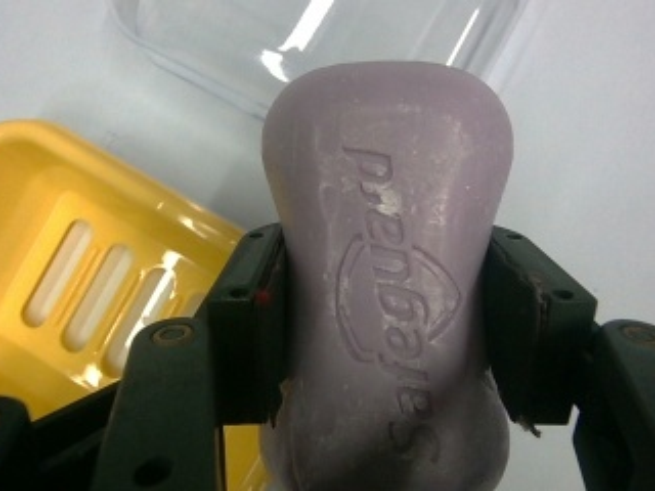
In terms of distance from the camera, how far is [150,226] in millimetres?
153

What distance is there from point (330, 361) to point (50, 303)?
0.439ft

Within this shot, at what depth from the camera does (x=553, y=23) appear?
15.7 cm

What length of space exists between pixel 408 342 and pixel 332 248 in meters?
0.019

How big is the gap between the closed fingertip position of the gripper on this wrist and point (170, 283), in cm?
8.3

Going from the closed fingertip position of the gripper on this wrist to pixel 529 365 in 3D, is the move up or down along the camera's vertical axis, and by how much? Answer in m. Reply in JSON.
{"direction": "down", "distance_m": 0.017}

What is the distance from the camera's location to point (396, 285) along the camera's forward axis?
6.9cm

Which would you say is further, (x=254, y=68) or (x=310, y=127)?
(x=254, y=68)

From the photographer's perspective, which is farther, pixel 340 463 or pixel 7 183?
pixel 7 183

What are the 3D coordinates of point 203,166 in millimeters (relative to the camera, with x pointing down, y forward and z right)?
(-29, 166, -46)

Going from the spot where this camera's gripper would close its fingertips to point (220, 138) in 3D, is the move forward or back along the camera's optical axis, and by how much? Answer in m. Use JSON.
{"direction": "forward", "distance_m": 0.055}

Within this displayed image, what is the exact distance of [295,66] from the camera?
164 mm

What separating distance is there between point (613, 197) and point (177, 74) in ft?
0.543

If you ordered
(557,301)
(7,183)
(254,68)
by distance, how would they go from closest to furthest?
(557,301) → (7,183) → (254,68)

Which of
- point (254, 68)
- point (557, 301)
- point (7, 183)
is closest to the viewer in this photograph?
point (557, 301)

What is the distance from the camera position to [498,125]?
0.071 m

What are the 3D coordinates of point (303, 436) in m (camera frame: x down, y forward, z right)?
(0.031, 0.072, -0.004)

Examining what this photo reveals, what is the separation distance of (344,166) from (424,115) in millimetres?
14

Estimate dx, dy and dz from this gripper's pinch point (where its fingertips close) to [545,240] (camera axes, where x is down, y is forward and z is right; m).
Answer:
(-0.004, 0.044, 0.064)

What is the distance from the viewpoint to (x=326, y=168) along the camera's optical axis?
2.70 inches

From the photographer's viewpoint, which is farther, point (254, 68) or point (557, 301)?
point (254, 68)

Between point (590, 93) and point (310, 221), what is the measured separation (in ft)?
0.454

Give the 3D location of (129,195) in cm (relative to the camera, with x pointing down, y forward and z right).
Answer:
(-1.5, 13.2, -5.8)

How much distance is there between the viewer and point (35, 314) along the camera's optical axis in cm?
16.0

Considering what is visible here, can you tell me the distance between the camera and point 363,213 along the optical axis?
0.068 metres

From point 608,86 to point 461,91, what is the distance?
120mm

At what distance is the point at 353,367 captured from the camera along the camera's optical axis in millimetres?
70
